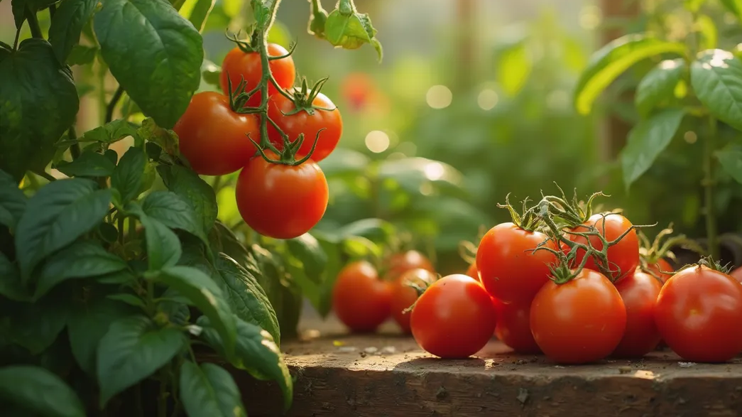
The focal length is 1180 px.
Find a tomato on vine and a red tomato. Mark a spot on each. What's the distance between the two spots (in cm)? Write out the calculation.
Tomato on vine: at (281, 196), depth ≈ 81.1 cm
Red tomato: at (578, 319), depth ≈ 78.9 cm
Offset across the image ≈ 21.8 cm
Depth offset = 81.1 − 78.9 = 2.2 cm
Straight-line distance = √(offset across the image² + depth offset²) = √(21.8² + 2.2²) = 21.9 cm
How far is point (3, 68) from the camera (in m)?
0.765
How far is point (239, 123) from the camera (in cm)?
81.5
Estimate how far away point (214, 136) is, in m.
0.809
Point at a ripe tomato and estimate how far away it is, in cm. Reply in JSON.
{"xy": [704, 315], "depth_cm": 80.0}
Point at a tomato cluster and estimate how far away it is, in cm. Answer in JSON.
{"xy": [243, 143], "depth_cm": 81.8}
